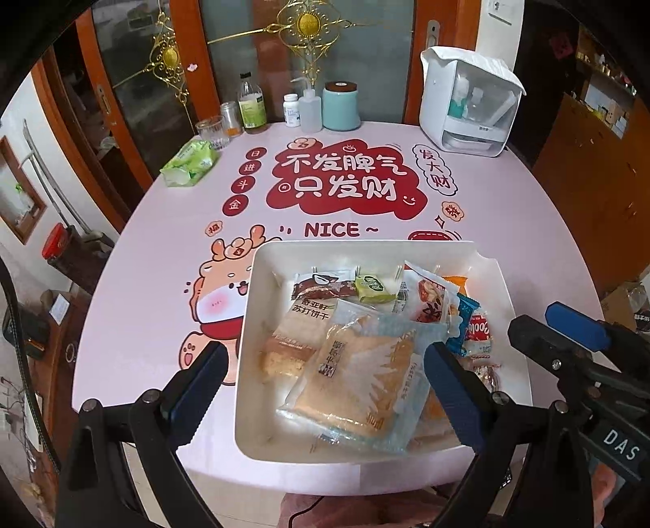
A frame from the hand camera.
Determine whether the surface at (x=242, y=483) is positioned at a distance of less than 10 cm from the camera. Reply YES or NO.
NO
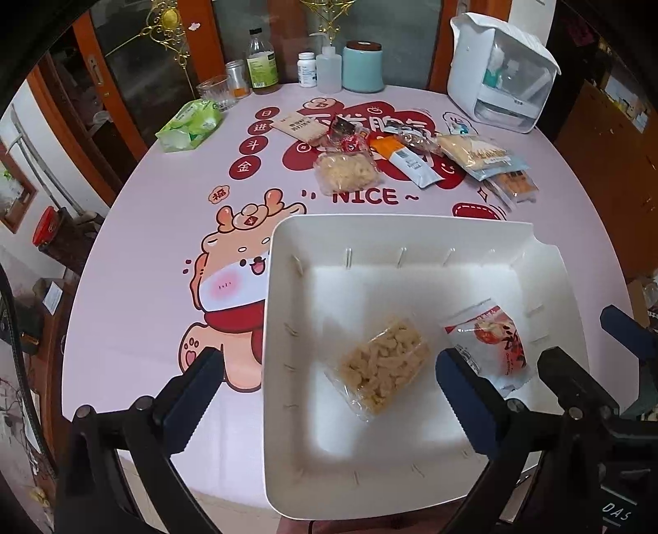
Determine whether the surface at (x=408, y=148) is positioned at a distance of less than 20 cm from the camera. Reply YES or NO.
NO
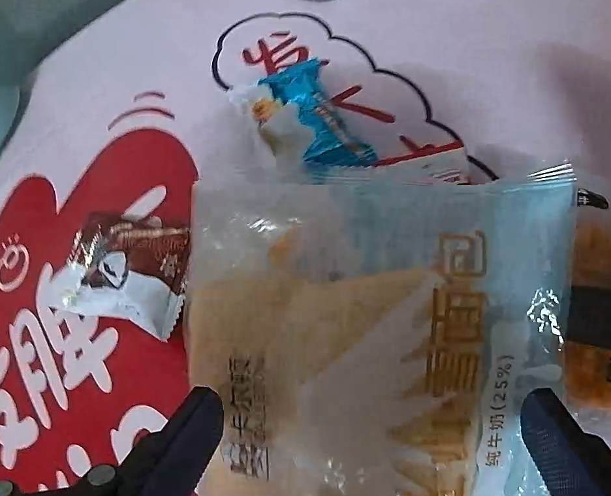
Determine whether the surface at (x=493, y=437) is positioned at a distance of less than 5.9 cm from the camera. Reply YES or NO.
NO
